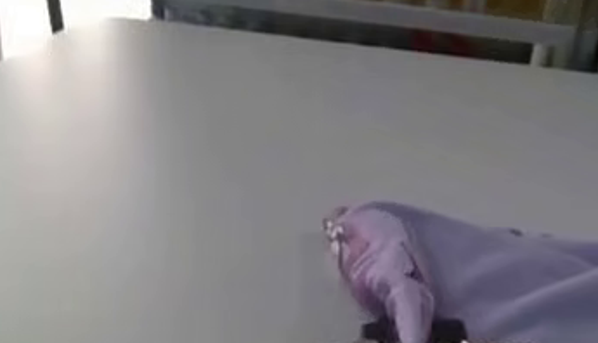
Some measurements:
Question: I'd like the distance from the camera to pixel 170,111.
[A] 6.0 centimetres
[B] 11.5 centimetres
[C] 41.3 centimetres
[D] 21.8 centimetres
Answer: [C] 41.3 centimetres

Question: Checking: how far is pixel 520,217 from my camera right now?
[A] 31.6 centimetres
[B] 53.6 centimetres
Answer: [A] 31.6 centimetres

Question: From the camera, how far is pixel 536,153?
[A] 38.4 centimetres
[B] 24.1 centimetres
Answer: [A] 38.4 centimetres

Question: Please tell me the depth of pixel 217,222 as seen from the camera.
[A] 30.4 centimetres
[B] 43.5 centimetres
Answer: [A] 30.4 centimetres

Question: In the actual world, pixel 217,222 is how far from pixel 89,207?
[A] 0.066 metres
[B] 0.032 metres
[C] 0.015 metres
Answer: [A] 0.066 metres

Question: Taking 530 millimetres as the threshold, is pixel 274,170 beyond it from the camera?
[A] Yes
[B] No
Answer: [B] No

